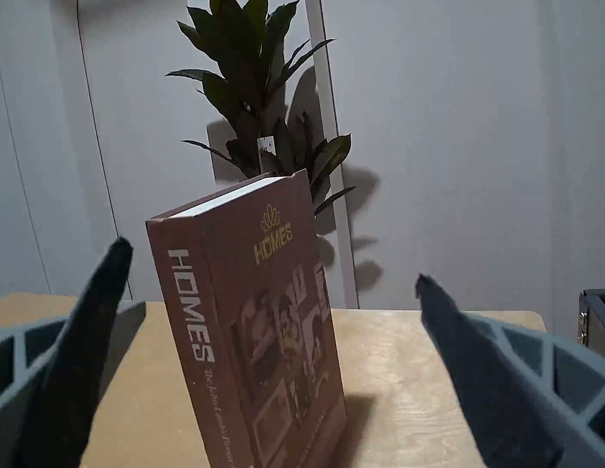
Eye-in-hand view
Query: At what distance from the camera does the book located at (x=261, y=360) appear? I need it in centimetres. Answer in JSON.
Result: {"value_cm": 28.4}
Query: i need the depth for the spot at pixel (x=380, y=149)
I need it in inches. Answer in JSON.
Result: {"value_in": 64.7}
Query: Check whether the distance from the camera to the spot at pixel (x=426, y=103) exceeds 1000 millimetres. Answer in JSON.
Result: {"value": true}
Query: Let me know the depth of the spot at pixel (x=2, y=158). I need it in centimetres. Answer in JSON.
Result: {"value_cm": 193.9}
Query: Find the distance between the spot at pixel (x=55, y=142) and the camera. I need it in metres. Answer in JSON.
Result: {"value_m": 1.920}
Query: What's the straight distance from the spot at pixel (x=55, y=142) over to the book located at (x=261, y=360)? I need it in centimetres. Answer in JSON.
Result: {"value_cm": 210.2}
